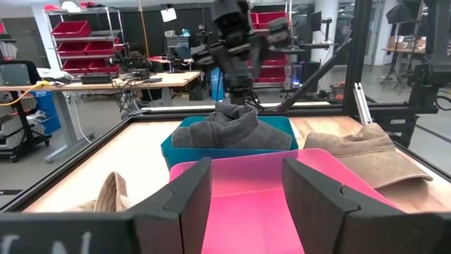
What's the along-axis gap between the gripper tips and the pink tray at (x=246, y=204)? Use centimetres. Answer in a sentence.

Along the gripper's pointing direction, the pink tray at (x=246, y=204) lies ahead of the fingertips by 21.1 centimeters.

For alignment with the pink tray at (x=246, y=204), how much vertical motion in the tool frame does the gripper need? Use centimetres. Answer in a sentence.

To line the gripper up with the pink tray at (x=246, y=204) in its own frame, it must move 18.7 centimeters down.

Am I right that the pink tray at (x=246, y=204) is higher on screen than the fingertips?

No.

